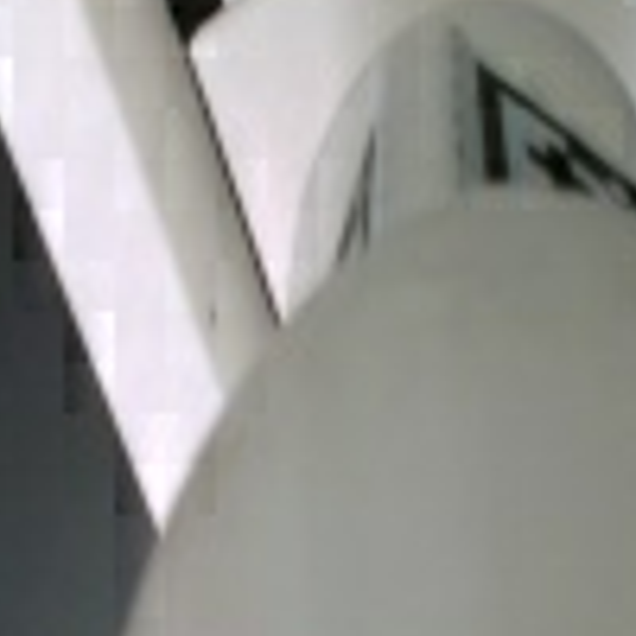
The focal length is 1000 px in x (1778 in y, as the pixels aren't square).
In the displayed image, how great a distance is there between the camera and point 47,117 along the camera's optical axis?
0.175 meters

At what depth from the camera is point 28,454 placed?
0.232m

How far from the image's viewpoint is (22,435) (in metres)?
0.231

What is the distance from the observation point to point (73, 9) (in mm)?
170

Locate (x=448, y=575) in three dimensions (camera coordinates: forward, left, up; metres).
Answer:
(0.061, -0.008, -0.009)

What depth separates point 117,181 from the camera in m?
0.176

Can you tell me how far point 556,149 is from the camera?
3.35 inches

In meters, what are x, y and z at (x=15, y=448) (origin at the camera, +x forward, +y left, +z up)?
(0.232, 0.068, -0.017)

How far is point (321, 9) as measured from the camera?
13.0cm

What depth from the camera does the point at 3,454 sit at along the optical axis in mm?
233

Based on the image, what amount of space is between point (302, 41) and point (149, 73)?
0.195 ft

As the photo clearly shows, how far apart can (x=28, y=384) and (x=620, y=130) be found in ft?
0.540

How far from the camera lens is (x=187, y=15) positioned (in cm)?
19.9

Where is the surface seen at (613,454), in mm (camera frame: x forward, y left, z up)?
(62, -19, -5)
